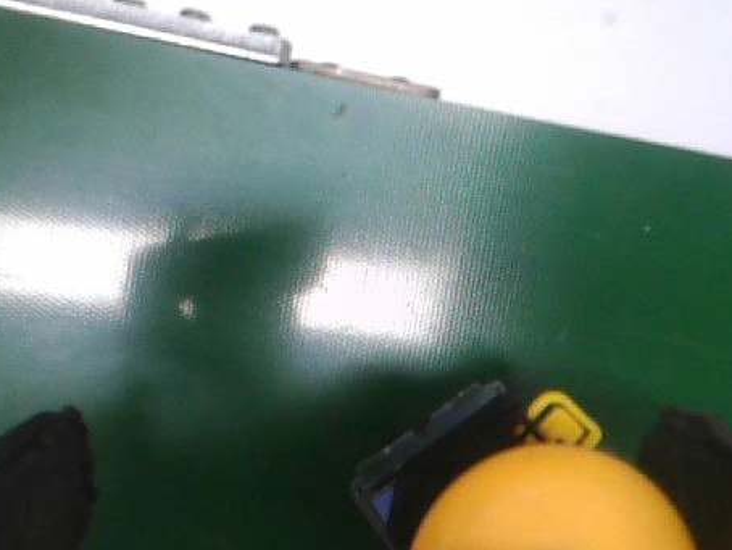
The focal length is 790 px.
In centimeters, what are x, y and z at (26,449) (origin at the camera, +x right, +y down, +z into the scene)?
(-3.9, 2.0, 9.0)

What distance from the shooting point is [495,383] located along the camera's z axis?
0.17 meters

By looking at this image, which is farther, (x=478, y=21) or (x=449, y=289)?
(x=478, y=21)

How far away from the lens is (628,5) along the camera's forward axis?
9.83 inches

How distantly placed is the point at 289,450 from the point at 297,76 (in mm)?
78

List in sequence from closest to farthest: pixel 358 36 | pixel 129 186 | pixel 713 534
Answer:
1. pixel 713 534
2. pixel 129 186
3. pixel 358 36

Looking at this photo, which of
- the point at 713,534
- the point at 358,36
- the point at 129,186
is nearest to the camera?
the point at 713,534

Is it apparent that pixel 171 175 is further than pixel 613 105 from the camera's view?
No

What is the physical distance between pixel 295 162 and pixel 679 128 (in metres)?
0.14

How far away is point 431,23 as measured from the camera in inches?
9.50

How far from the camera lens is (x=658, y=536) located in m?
0.09

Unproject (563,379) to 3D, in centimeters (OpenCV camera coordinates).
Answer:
(4.4, 2.3, 17.5)

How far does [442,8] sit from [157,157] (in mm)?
118

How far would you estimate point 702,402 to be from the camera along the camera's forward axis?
0.18 metres

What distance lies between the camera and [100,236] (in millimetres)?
161

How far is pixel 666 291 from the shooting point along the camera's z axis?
17.8cm

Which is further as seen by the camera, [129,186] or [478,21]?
[478,21]

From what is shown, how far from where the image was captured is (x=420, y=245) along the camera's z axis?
0.17m

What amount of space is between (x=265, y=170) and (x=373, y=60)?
8.8 centimetres

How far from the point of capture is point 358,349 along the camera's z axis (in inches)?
6.63

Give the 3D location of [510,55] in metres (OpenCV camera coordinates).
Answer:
(0.044, -0.068, 0.245)

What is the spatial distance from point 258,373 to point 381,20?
0.12 meters

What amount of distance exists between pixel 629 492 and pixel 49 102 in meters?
0.13
